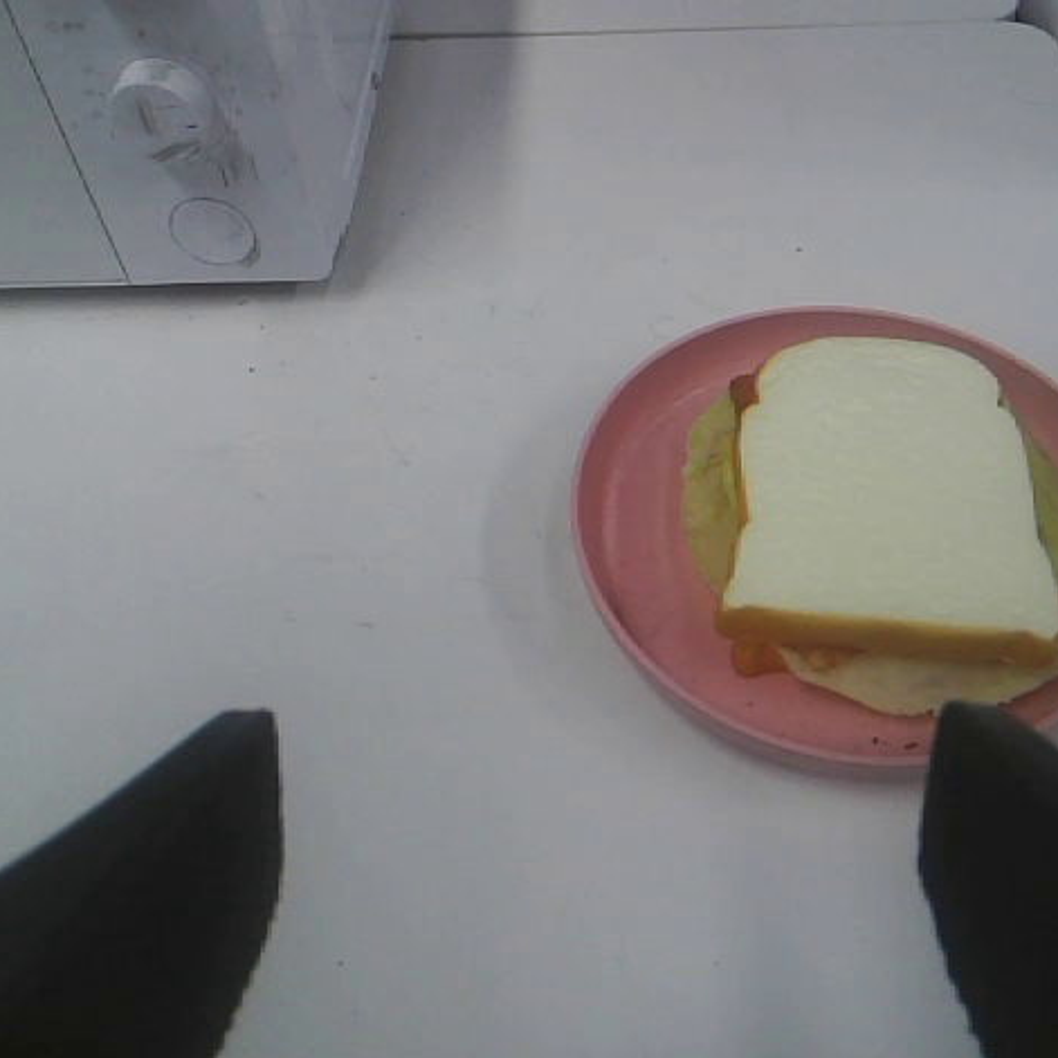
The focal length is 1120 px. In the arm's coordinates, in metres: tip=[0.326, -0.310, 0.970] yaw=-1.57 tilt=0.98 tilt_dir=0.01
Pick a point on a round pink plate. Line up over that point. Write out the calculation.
Round pink plate: pixel (636, 506)
Spot straight below the gripper: below the picture
Offset right in the picture ≈ 0.016 m
Offset up in the picture ≈ 0.204 m
Picture right, in the arm's axes = (cos(yaw), sin(yaw)) = (cos(-1.57), sin(-1.57)) = (0.001, -1.000)
Picture up, in the arm's axes = (-sin(yaw), cos(yaw)) = (1.000, 0.001)
Move = offset right · picture right + offset up · picture up = 0.016 · (0.001, -1.000) + 0.204 · (1.000, 0.001) = (0.204, -0.016) m
Goal = tip + move = (0.326, -0.310) + (0.204, -0.016) = (0.530, -0.326) m
Distance to move = √(0.204² + (-0.016)²) = 0.205 m
Already lined up (within 0.02 m)? 0.205 ≥ 0.02, so no
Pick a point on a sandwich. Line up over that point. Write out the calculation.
Sandwich: pixel (886, 497)
Spot straight below the gripper: below the picture
Offset right in the picture ≈ 0.099 m
Offset up in the picture ≈ 0.176 m
Picture right, in the arm's axes = (cos(yaw), sin(yaw)) = (cos(-1.57), sin(-1.57)) = (0.001, -1.000)
Picture up, in the arm's axes = (-sin(yaw), cos(yaw)) = (1.000, 0.001)
Move = offset right · picture right + offset up · picture up = 0.099 · (0.001, -1.000) + 0.176 · (1.000, 0.001) = (0.176, -0.099) m
Goal = tip + move = (0.326, -0.310) + (0.176, -0.099) = (0.502, -0.409) m
Distance to move = √(0.176² + (-0.099)²) = 0.202 m
Already lined up (within 0.02 m)? 0.202 ≥ 0.02, so no
